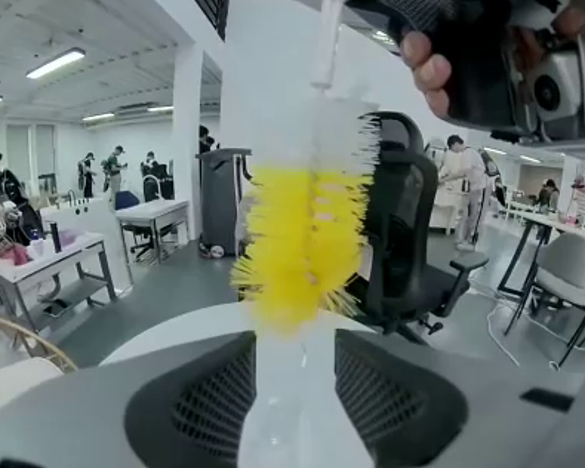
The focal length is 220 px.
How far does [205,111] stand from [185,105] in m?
3.47

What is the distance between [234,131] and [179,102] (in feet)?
3.35

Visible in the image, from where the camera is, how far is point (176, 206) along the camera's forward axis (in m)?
2.25

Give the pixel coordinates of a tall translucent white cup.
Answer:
(308, 450)

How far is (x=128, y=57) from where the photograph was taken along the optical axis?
90.74 inches

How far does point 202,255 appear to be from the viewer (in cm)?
221.7

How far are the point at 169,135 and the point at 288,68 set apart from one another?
3.82 metres

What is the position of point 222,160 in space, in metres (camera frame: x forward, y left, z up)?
(1.948, 0.644, 0.675)

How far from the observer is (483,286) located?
169.8cm

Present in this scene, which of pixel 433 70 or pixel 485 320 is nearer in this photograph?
pixel 433 70

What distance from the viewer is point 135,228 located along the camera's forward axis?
245.1 cm

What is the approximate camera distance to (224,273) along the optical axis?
188.6 centimetres

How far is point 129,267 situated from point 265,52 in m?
3.40

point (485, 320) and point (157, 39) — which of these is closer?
point (485, 320)

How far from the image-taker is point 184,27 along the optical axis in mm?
1627

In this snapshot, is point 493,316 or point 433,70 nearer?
point 433,70

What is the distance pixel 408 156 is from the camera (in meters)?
0.64

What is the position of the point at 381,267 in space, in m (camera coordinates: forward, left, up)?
(0.875, -0.364, -0.139)
